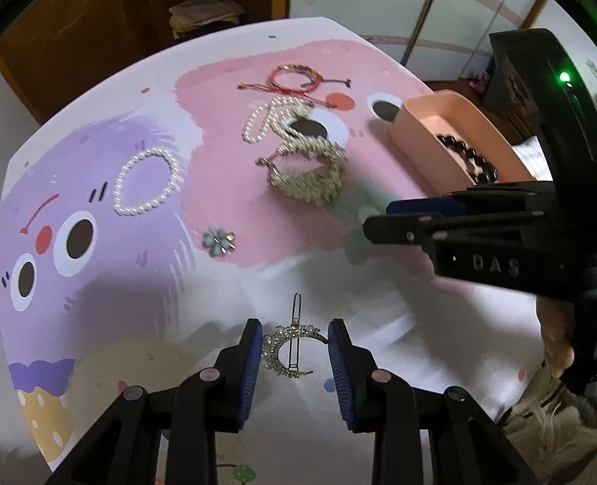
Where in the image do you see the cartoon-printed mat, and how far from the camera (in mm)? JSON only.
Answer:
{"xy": [125, 305], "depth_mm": 168}

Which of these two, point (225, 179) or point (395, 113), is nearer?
point (225, 179)

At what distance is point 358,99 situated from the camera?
0.875ft

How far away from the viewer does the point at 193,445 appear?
0.04 meters

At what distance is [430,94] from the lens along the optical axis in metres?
0.22

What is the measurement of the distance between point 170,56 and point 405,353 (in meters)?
0.49

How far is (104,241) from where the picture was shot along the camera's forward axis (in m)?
0.18

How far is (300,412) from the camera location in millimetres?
154

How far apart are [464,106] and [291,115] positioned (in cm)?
21.9

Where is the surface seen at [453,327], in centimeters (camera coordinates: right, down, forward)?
(13.4, 7.0, 18.4)

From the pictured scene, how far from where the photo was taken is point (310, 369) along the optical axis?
6.53 inches

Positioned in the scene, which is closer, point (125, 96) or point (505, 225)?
point (505, 225)

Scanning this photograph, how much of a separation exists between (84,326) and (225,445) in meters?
0.15

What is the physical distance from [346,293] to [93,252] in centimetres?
22.4

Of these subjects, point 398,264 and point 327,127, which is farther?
point 327,127

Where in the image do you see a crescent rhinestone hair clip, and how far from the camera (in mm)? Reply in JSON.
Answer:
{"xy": [289, 351], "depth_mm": 168}

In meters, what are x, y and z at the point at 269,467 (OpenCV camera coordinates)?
(-0.020, 0.165, 0.136)

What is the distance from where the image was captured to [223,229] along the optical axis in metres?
0.20

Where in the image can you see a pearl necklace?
(268, 117)

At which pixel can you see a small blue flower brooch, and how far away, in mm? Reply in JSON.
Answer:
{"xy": [220, 241], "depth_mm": 192}

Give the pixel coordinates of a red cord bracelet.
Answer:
(297,79)

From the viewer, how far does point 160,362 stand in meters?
0.16

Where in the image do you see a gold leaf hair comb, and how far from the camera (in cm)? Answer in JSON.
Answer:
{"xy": [310, 171], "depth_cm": 22.1}
